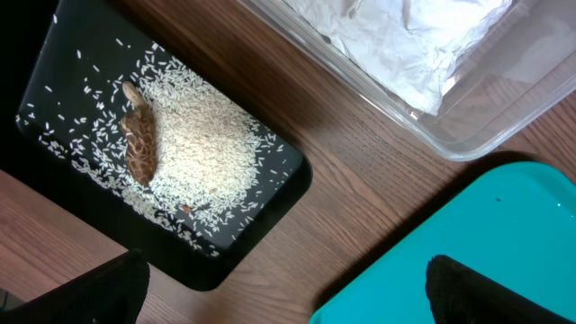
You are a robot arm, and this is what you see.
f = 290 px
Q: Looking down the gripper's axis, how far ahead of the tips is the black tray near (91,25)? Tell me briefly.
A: Still 7.9 inches.
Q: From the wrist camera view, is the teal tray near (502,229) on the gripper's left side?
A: No
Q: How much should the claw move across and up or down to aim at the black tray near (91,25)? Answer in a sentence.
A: It needs 6.6 inches to the left and 2.7 inches up.
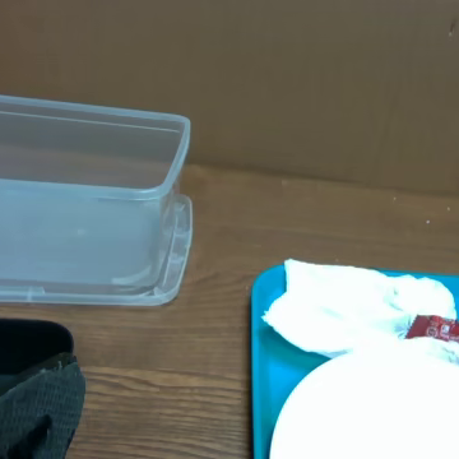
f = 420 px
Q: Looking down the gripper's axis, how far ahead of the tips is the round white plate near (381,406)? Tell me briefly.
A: Still 5.0 inches.
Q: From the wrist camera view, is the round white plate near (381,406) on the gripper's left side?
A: No
